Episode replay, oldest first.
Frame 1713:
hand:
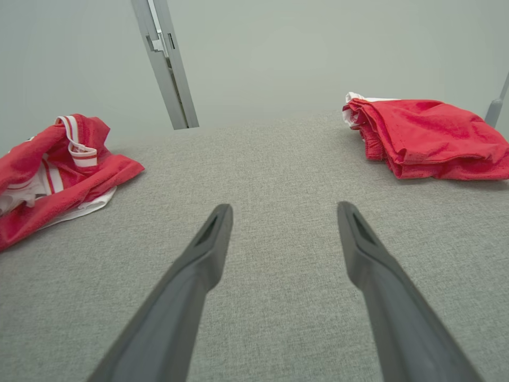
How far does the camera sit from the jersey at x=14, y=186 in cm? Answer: I'd estimate 27.3 cm.
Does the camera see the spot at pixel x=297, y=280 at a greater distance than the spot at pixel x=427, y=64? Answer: No.
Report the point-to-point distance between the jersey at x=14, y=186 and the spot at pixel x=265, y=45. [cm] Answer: Straight line: 61.2 cm.
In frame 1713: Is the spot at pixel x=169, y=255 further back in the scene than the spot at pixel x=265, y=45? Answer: No.
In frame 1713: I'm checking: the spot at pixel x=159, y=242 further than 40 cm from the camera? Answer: No.
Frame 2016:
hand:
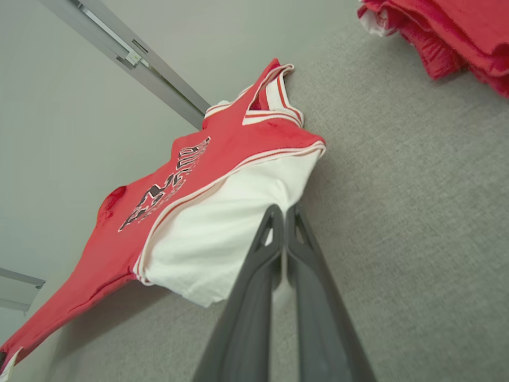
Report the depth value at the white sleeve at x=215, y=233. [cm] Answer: The white sleeve at x=215, y=233 sits about 14.6 cm away.
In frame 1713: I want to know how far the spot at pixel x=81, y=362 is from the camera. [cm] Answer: It's about 17.8 cm away.
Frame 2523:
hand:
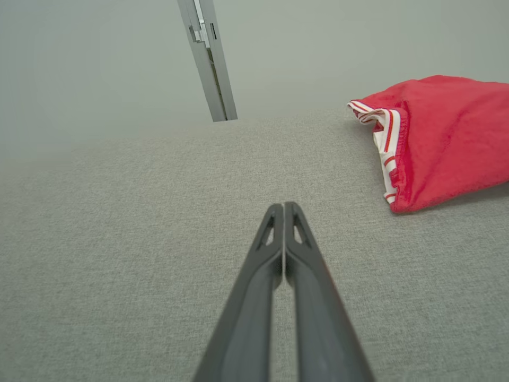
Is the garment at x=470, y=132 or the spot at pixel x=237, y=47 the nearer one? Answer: The garment at x=470, y=132 is nearer the lens.
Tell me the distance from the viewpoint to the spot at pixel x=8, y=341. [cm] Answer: That's 20.2 cm.
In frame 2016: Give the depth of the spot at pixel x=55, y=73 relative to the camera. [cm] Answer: 59.2 cm from the camera.
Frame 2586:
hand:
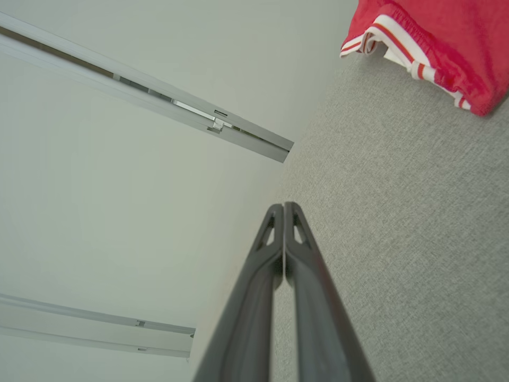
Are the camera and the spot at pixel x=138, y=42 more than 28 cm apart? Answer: Yes.
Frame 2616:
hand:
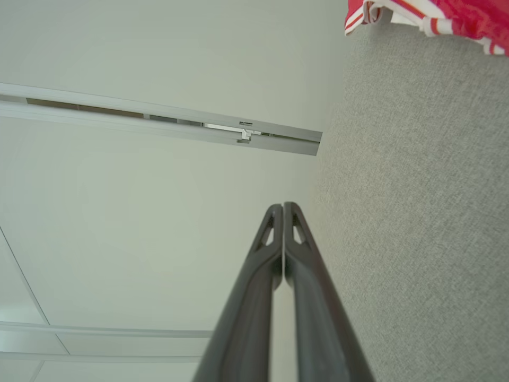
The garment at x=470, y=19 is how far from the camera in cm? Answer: About 13.5 cm from the camera.
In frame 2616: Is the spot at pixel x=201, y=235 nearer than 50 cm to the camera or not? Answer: No.
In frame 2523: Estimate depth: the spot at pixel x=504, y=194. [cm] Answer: The spot at pixel x=504, y=194 sits about 22.0 cm away.
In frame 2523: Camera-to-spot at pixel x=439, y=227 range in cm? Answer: About 20.7 cm.
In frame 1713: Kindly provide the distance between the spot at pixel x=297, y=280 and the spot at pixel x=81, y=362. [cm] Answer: About 15.7 cm, straight-line.
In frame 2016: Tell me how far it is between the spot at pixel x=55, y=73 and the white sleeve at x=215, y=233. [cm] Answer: My estimate is 67.3 cm.
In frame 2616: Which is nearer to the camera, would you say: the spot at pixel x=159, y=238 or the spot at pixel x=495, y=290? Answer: The spot at pixel x=495, y=290 is the nearer one.
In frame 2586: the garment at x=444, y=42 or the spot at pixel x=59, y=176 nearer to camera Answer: I'd say the garment at x=444, y=42.
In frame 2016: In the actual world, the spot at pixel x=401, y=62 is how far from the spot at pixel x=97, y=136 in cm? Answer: I'd say 73.6 cm.
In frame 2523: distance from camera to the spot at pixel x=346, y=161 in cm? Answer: The depth is 29.4 cm.
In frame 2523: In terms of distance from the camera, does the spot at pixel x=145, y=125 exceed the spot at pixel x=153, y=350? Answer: Yes.
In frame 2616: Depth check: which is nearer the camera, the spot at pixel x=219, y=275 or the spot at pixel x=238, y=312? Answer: The spot at pixel x=238, y=312 is closer to the camera.
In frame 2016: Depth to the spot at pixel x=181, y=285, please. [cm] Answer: About 14.9 cm from the camera.
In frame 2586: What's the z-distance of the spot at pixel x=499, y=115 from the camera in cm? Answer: Close to 14.1 cm.
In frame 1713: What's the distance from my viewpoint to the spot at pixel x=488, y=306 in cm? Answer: The depth is 16.9 cm.
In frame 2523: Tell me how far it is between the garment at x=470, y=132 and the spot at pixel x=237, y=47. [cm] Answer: approx 59.6 cm
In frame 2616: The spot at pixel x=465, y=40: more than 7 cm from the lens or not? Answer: Yes.
